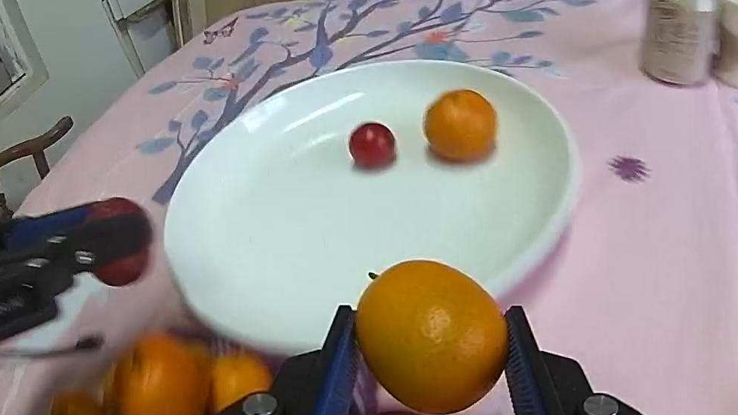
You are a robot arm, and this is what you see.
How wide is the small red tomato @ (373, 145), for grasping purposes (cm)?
3.0 cm
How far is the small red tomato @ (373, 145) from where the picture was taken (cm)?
29.7 cm
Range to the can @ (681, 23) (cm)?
31.4 cm
